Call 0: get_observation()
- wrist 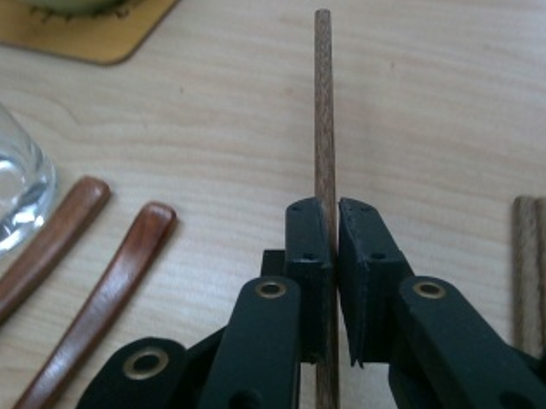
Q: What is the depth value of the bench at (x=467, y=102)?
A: 7.0 inches
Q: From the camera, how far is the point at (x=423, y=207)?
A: 5.9 inches
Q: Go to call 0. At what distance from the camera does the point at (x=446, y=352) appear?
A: 2.1 inches
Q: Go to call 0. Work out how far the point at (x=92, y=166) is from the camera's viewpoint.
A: 7.2 inches
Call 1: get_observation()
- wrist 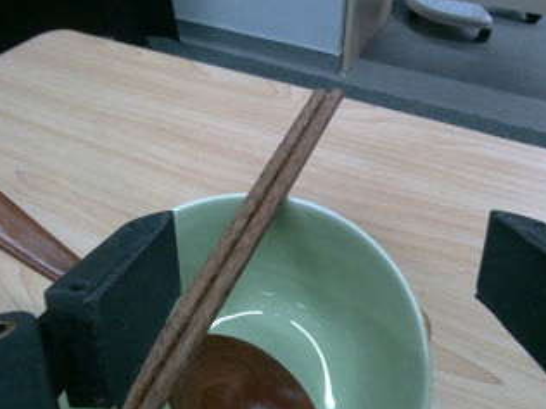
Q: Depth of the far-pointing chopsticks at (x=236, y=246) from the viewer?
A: 5.4 inches
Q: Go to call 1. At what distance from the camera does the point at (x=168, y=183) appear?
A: 10.3 inches
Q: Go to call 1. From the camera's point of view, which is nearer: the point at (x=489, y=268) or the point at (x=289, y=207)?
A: the point at (x=489, y=268)
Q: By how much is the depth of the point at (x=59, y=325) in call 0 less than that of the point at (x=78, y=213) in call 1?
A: 4.1 inches
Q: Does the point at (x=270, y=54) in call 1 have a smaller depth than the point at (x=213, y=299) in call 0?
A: no
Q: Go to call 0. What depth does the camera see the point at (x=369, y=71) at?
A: 7.7 inches
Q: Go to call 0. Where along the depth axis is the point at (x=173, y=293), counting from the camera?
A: 5.7 inches
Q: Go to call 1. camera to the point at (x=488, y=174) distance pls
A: 10.0 inches
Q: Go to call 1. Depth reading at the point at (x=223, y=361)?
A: 5.8 inches
